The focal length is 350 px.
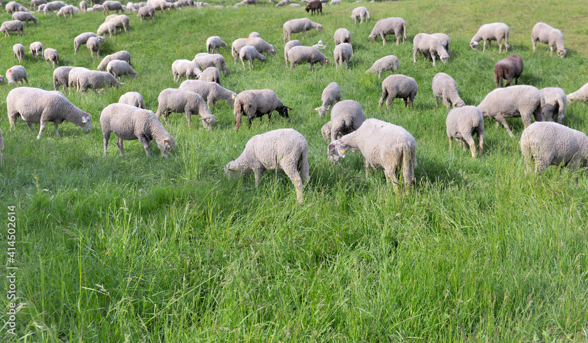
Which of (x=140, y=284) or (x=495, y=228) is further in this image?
(x=495, y=228)

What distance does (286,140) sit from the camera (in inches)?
195

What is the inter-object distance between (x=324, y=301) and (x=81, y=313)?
161cm

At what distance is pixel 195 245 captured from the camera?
334cm

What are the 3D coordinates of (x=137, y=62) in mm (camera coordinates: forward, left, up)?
(17253, 7692, 5361)

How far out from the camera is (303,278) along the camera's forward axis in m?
2.85

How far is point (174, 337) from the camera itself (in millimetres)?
2256

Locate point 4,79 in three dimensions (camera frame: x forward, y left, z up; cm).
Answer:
(1577, 1305, 416)

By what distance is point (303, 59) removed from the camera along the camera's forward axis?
47.9ft

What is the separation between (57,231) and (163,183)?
1.37 metres

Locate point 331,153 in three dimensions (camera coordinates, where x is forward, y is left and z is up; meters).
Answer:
(6.20, -0.67, 0.31)

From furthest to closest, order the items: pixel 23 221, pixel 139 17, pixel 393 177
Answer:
pixel 139 17 → pixel 393 177 → pixel 23 221

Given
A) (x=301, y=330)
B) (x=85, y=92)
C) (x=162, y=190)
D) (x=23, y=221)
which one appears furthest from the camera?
(x=85, y=92)

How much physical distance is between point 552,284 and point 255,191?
10.8 feet

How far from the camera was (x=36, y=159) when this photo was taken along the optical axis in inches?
222

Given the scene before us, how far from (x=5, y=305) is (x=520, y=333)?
3323mm

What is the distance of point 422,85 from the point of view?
12158mm

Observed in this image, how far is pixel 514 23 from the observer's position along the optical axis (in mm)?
19051

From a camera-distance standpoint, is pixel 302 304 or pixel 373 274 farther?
pixel 373 274

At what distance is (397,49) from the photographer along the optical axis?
16.1m

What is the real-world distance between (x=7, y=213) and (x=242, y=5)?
97.4 ft

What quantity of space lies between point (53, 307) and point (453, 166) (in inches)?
232

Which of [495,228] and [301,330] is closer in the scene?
[301,330]
